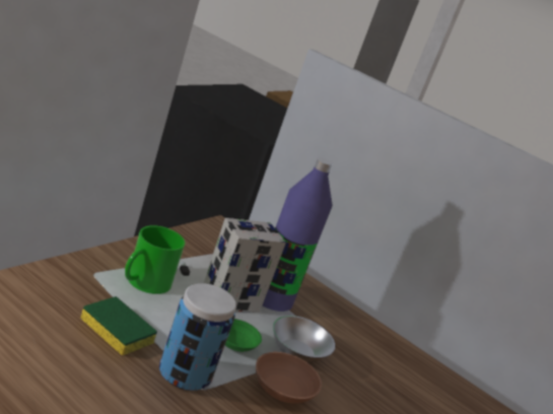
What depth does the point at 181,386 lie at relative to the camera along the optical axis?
1.109 meters

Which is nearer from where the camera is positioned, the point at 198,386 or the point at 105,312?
the point at 198,386

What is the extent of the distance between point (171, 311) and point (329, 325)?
1.073 feet

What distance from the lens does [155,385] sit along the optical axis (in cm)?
110.8

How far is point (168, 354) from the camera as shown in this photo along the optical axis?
110.8 cm

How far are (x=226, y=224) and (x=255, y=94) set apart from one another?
1456 millimetres

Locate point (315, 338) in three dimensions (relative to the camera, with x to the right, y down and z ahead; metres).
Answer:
(0.072, 0.245, 1.341)

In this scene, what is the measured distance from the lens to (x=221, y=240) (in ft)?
4.395

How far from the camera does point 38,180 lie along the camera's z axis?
155.8 centimetres

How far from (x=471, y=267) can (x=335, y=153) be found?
1.327ft

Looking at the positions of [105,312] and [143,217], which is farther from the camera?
[143,217]

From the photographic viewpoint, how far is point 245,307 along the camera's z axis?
136.9 centimetres

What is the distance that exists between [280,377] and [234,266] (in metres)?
0.218

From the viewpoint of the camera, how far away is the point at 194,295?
3.564ft

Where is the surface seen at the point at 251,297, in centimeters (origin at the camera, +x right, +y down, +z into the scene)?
(-4.8, 17.2, 136.2)

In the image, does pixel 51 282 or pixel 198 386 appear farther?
pixel 51 282

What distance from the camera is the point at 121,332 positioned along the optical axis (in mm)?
1154

